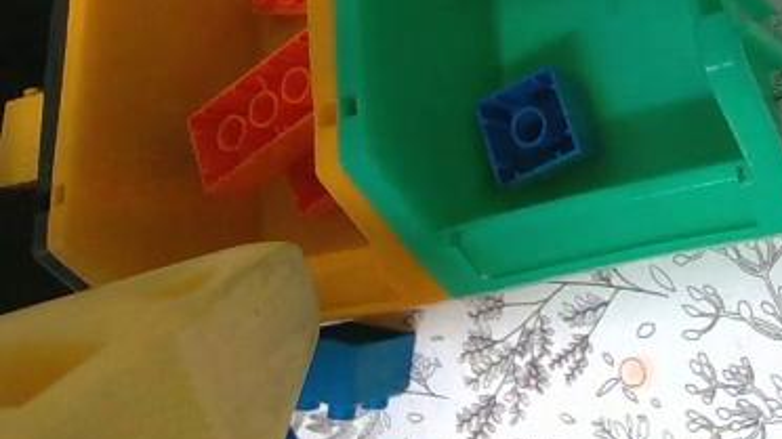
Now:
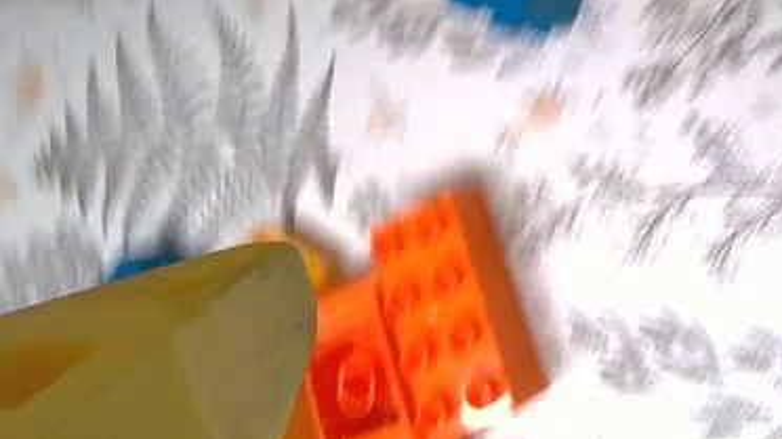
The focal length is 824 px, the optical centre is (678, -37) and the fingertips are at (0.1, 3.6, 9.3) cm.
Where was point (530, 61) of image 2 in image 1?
[382, 426]
